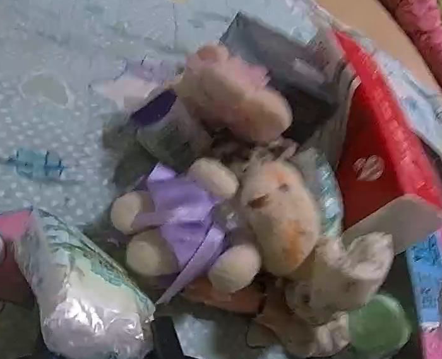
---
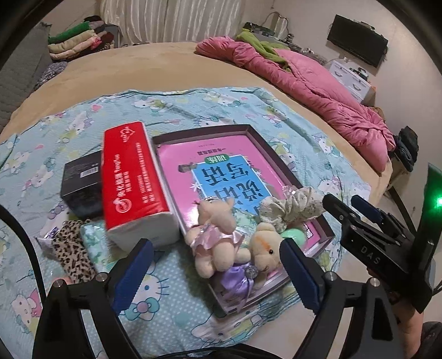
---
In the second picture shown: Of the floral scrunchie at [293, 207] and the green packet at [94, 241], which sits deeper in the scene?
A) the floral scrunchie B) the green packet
A) the floral scrunchie
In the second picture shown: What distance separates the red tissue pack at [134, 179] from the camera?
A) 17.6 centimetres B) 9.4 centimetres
A) 17.6 centimetres
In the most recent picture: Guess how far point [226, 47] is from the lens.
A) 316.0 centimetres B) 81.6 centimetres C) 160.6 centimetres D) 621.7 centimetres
B) 81.6 centimetres
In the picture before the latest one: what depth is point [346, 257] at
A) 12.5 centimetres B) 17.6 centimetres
B) 17.6 centimetres
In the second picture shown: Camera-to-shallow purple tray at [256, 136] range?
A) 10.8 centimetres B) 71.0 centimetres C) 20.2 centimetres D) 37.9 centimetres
D) 37.9 centimetres
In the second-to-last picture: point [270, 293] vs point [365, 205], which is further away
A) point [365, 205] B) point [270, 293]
A) point [365, 205]
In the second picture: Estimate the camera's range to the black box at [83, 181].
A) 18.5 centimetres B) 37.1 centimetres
A) 18.5 centimetres
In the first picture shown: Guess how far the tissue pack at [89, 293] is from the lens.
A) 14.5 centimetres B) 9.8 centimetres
B) 9.8 centimetres
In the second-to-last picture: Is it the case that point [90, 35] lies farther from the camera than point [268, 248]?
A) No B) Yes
B) Yes
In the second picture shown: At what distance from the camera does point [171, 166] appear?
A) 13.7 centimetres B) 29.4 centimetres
B) 29.4 centimetres
